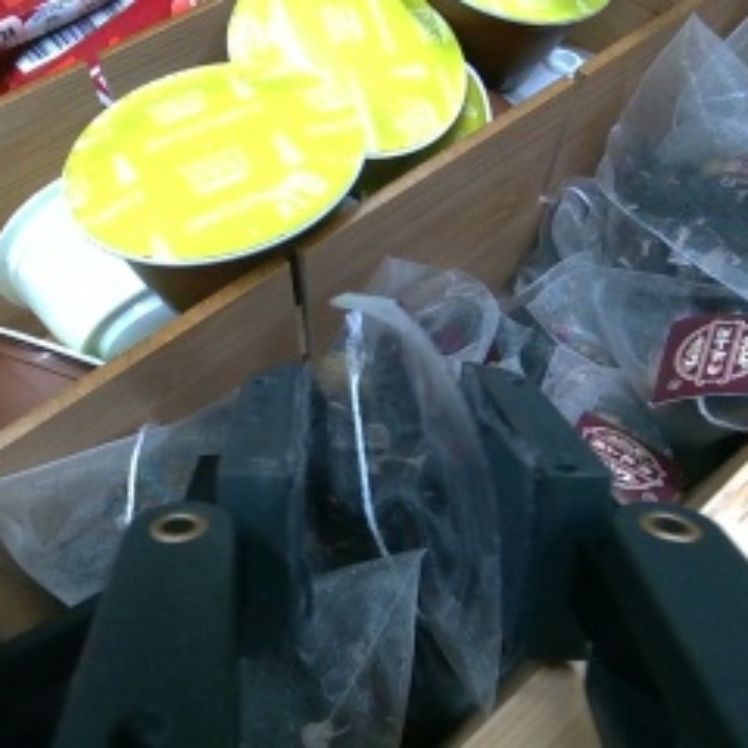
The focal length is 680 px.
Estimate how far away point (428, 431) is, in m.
0.074
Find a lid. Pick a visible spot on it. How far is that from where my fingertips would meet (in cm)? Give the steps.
Where the fingertips would meet: at (376, 413), depth ≈ 11.2 cm
Lid: at (216, 163), depth ≈ 11.2 cm
Ahead = object depth − fingertip depth = 11.2 − 11.2 = 0.0 cm
Right of the fingertips ≈ -2.6 cm
Down from the fingertips ≈ -4.1 cm
Total distance = √(ahead² + right² + down²) = √(0.0² + (-2.6)² + (-4.1)²) = 4.9 cm
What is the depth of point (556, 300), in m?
0.141
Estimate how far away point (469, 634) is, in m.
0.071
